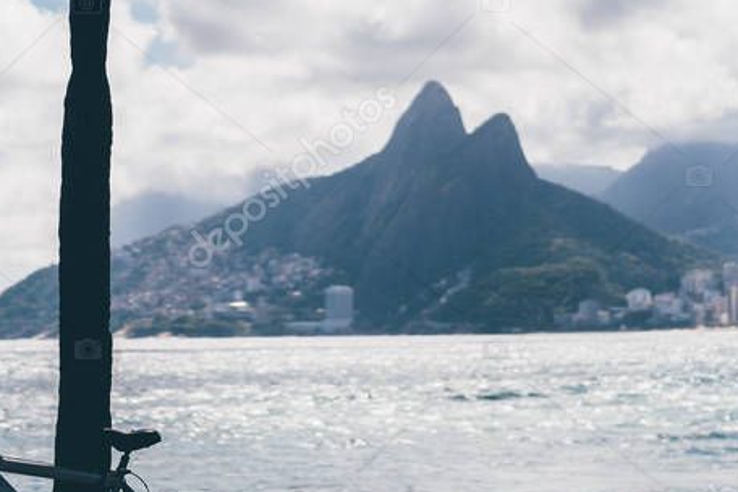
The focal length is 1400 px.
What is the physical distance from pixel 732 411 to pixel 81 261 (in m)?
60.0

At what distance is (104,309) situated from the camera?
7.13 m

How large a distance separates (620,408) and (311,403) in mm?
17522

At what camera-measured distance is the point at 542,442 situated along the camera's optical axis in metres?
44.7

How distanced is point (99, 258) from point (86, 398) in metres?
0.73

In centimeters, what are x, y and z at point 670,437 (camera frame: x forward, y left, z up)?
(4796, -997, -641)

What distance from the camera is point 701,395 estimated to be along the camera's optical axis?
77145 mm

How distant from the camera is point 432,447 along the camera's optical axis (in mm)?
42916

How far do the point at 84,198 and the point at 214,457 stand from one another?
3401 cm

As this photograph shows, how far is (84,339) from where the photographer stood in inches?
276

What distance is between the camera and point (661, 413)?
2409 inches

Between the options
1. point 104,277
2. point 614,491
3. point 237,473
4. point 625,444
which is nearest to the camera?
point 104,277

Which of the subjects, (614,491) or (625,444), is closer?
(614,491)

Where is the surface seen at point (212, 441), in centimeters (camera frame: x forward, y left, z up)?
(4727, 532, -666)

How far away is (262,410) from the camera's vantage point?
67825 mm

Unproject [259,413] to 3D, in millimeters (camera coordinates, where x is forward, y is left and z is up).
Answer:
(65002, 5109, -7839)

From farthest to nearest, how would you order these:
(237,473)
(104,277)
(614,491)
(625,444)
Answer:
(625,444), (237,473), (614,491), (104,277)

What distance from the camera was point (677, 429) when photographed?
52.1m

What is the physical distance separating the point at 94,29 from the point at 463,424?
47684 mm

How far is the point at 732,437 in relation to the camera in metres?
48.8

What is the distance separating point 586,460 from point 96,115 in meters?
32.6
